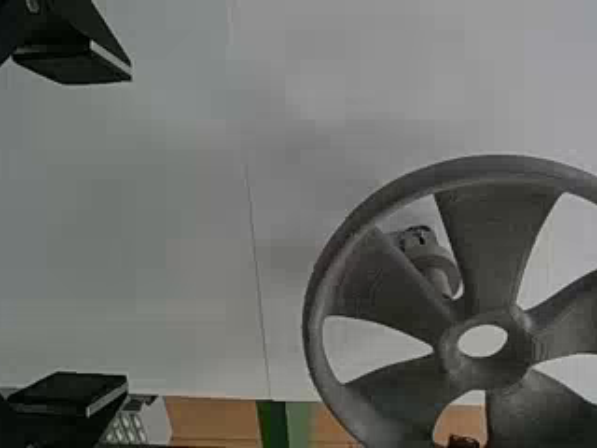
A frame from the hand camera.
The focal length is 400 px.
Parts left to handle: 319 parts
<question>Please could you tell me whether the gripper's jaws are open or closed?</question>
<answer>Wide open</answer>
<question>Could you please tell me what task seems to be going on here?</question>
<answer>The robot seems to be handling or getting ready to pick up a gray part on a pale surface.</answer>
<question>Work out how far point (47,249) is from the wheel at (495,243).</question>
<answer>A straight line from point (47,249) to the wheel at (495,243) would be 0.527 metres long.</answer>
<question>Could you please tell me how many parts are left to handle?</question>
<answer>319 parts</answer>
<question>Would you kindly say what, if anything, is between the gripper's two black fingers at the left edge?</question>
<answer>Nothing appears to be held between the two black fingers.</answer>
